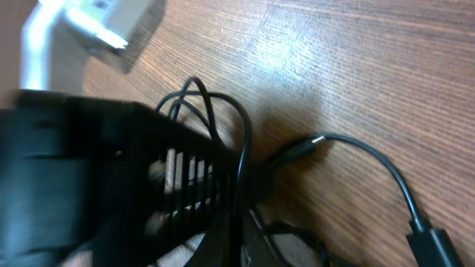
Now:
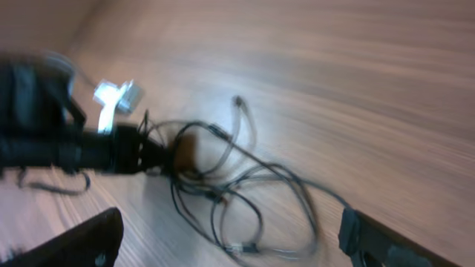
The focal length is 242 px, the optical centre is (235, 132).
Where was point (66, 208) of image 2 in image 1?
hidden
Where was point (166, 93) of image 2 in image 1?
[211, 14]
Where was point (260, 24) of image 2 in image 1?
out of view
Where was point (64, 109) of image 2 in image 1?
moved
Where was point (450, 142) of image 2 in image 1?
out of view
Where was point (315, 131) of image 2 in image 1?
out of view
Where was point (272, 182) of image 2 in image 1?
out of view
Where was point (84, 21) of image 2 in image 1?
out of view
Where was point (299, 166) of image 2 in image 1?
out of view
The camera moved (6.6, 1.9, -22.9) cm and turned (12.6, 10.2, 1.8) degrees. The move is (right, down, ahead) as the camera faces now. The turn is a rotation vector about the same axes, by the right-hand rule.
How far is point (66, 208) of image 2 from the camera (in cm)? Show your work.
Match in image 1: hidden, so can't triangulate
Depth: about 47.3 cm
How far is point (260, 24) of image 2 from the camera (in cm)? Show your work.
Match in image 1: out of view, so can't triangulate
Depth: about 40.7 cm
